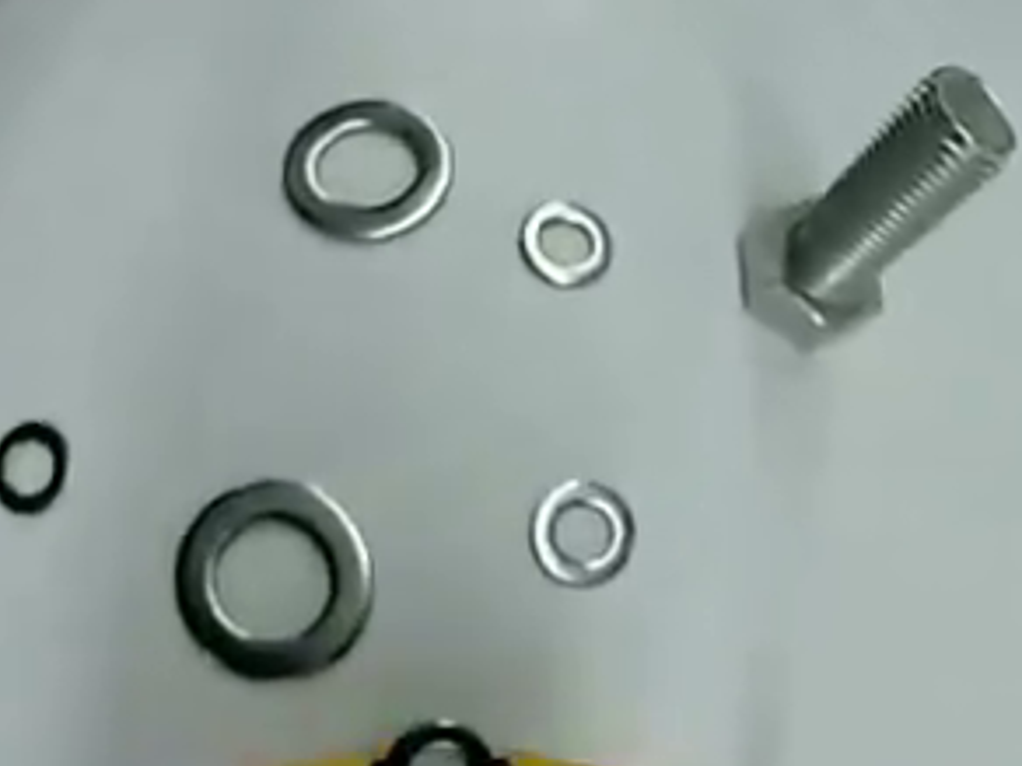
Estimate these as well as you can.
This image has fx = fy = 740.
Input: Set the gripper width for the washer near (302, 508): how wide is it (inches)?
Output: 1.4 in
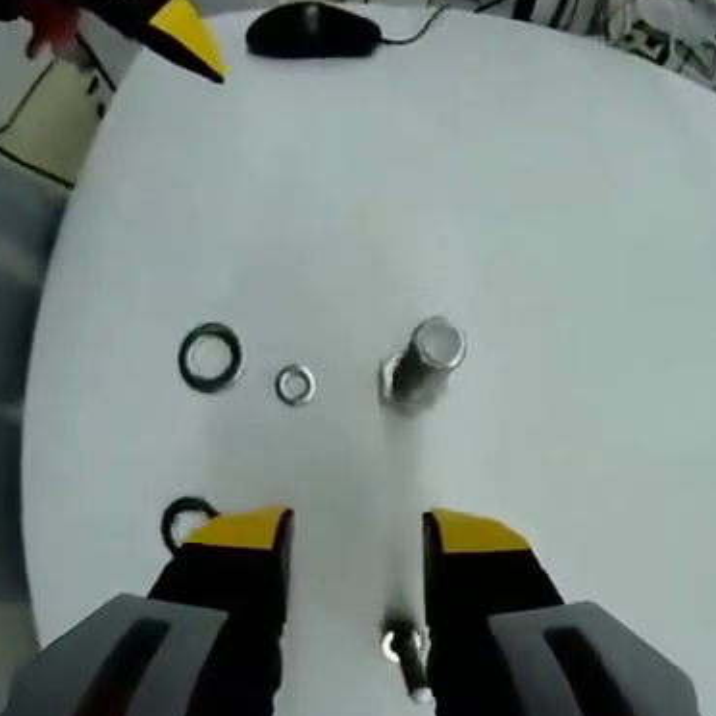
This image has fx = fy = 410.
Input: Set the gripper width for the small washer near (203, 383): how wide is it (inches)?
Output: 1.3 in
